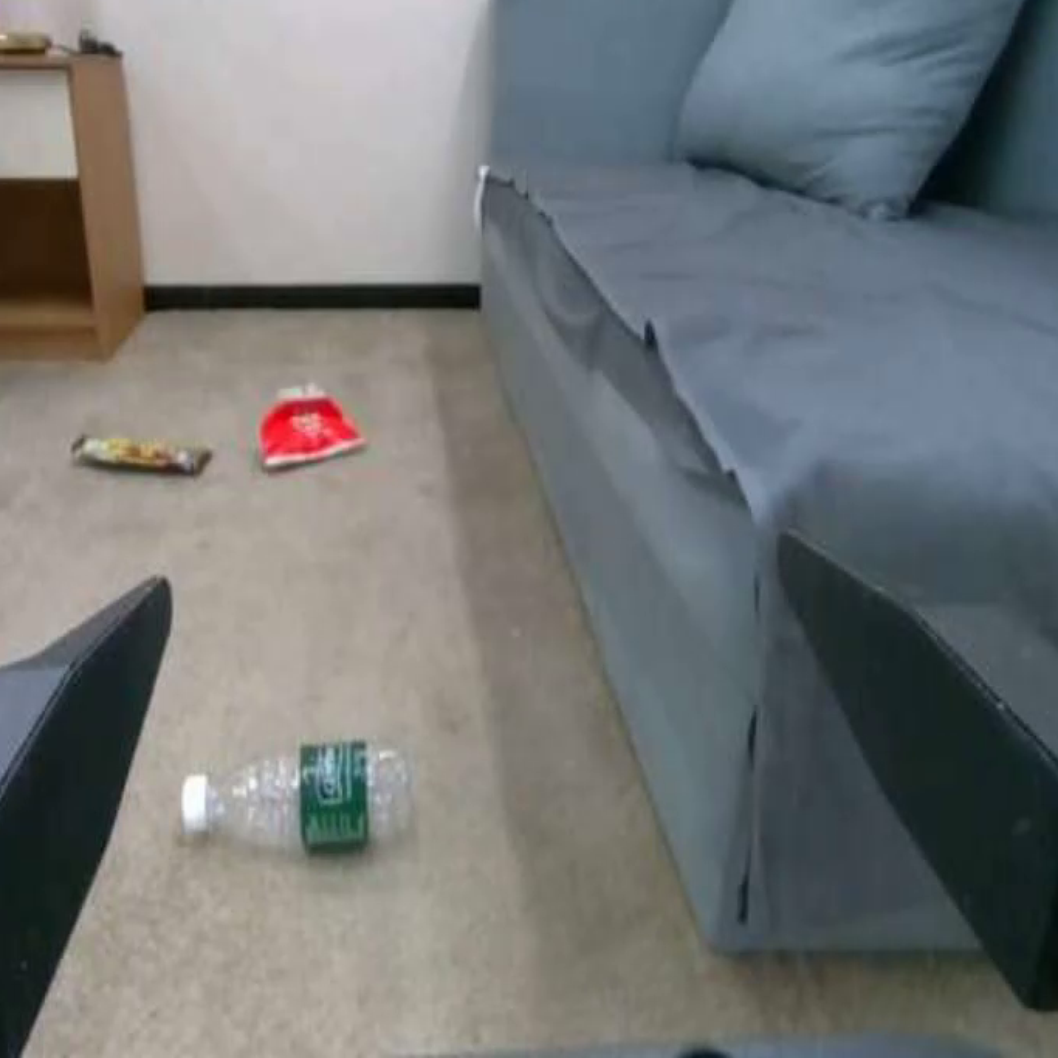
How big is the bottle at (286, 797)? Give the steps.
Actual span ≈ 18.3 cm
Edges: (182, 797), (411, 797)
Apparent span = 411 - 182 = 229 px
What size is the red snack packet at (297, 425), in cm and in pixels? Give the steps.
Actual span ≈ 14.0 cm
Edges: (261, 433), (346, 415)
Apparent span = √((346 - 261)² + (433 - 415)²) = 87 px
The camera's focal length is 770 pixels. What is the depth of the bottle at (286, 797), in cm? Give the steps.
Distance from the camera = focal length · actual span / apparent span = 770 · 18.3 / 229 = 61.5 cm
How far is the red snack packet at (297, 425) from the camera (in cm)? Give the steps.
Distance from the camera = focal length · actual span / apparent span = 770 · 14.0 / 87 = 123.9 cm
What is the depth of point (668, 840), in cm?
61.8
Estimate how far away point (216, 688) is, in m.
0.764
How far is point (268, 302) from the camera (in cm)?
186.6
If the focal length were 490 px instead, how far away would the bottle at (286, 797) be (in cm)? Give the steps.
Distance from the camera = focal length · actual span / apparent span = 490 · 18.3 / 229 = 39.2 cm
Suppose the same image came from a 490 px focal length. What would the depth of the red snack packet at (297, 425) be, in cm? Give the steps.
Distance from the camera = focal length · actual span / apparent span = 490 · 14.0 / 87 = 78.9 cm
